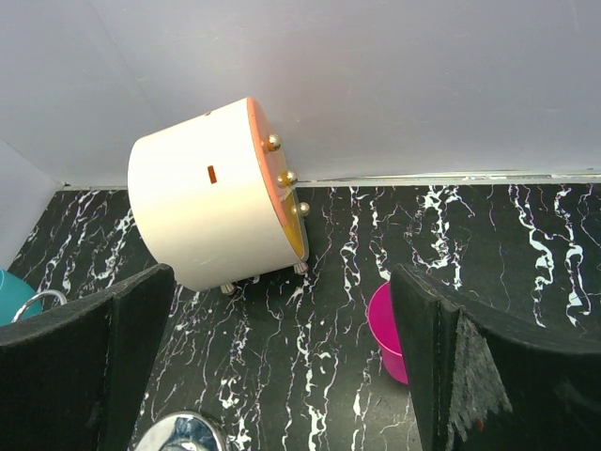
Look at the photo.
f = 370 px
Operator: Lateral shift needed to align the end effector with the pink cup located at x=380, y=317? Reply in plain English.
Robot: Around 3.7 inches to the right.
Operator: Give the along-axis distance from the fingertip plane to the pink cup located at x=380, y=317. Reply in plain English.
Robot: 3.7 inches.
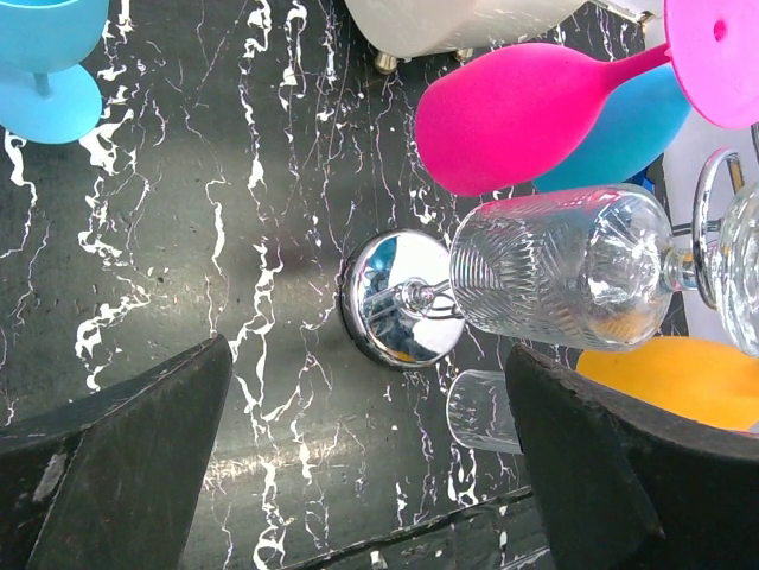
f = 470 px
Operator: Lateral shift needed to align the end effector with the stem located at x=629, y=68? Reply in plain English.
Robot: Around 4.7 inches to the right.
Operator: Give the along-axis distance from the fingertip plane to the stem located at x=629, y=68. Reply in plain English.
Robot: 5.2 inches.
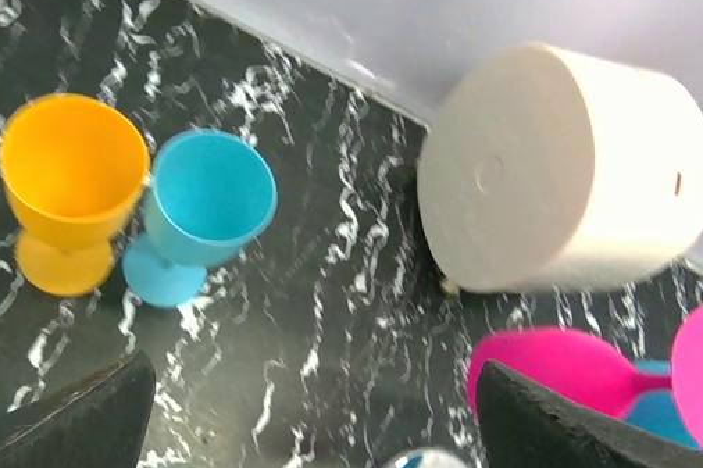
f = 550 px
Operator: Lateral shift needed to align the end effector with the orange cup located at x=72, y=159? Reply in plain English.
Robot: Around 6.3 inches to the left.
Operator: Give the along-axis distance from the fingertip plane to the orange cup located at x=72, y=159. Reply in plain English.
Robot: 8.5 inches.
